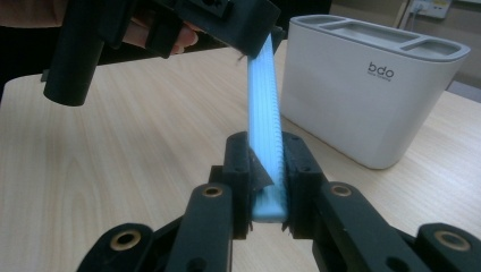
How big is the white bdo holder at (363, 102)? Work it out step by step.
True span ≈ 14.1 cm
Edge pixels: (283, 76), (431, 108)
Span in pixels = √((431 - 283)² + (108 - 76)²) = 151 px
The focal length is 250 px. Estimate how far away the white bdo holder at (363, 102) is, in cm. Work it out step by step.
Depth = focal length · true span / span in pixels = 250 · 14.1 / 151 = 23.3 cm
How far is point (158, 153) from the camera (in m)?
0.24
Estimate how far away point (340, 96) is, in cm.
23.2
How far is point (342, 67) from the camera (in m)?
0.22
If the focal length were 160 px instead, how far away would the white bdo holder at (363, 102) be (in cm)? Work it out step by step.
Depth = focal length · true span / span in pixels = 160 · 14.1 / 151 = 14.9 cm
